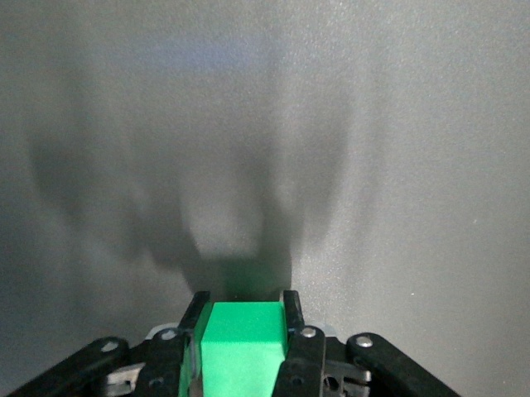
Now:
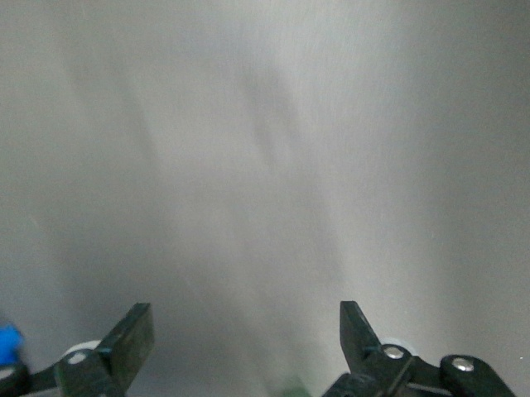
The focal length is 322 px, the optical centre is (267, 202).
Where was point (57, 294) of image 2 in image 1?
out of view
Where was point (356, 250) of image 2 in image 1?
[454, 74]
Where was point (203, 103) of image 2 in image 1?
out of view
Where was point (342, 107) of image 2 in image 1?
out of view
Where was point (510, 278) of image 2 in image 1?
out of view
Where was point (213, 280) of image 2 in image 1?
[152, 47]
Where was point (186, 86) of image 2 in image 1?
out of view
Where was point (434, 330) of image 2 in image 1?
[503, 263]
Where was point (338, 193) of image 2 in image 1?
out of view
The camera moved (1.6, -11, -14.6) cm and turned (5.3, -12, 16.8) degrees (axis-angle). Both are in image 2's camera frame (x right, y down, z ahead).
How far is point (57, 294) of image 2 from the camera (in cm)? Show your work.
Same point in image 1: out of view, so can't triangulate
Depth by eye ~ 30.6 cm
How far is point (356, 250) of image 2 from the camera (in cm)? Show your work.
Same point in image 1: (454, 74)
Lens distortion: small
Corrected for the turn = (454, 74) rotated by (-5.3, 12, -16.8) degrees = (497, 29)
Shift in y = 29 - 250 = -221 px
Pixels from centre = 29 - 202 = -173 px
Depth = (focal length * move down - pixels from centre * move ahead) / shift = (322 * (-11) - (-173) * (-14.6)) / (-221) = (-3542 - 2525.8) / (-221) = -6067.8 / (-221) = 27.5 cm
